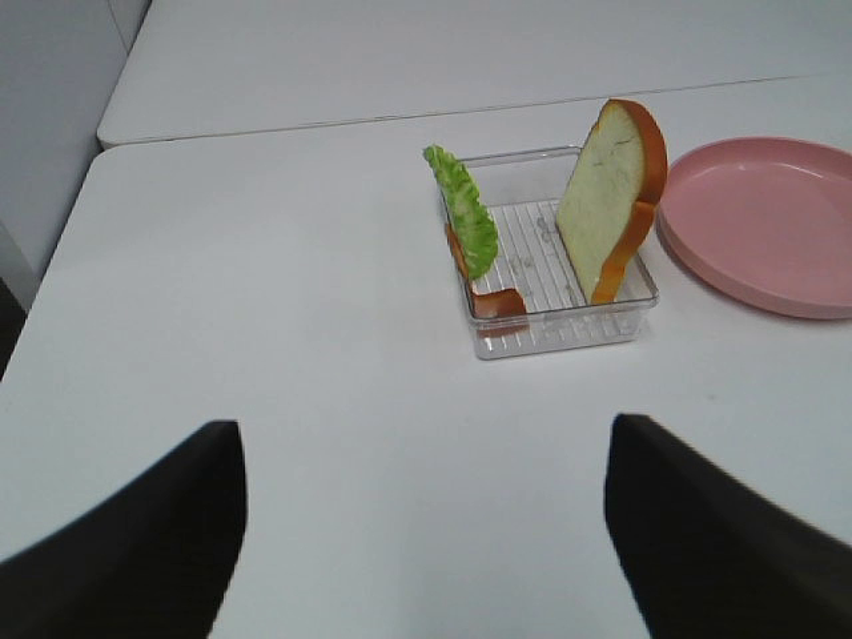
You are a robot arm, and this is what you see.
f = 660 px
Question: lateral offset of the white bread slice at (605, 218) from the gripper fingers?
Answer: 13.9cm to the right to line up with the white bread slice at (605, 218).

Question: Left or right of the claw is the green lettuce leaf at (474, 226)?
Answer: The green lettuce leaf at (474, 226)? right.

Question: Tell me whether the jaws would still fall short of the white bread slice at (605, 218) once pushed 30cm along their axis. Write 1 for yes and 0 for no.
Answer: 1

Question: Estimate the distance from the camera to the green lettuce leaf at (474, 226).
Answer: Close to 52.2cm.

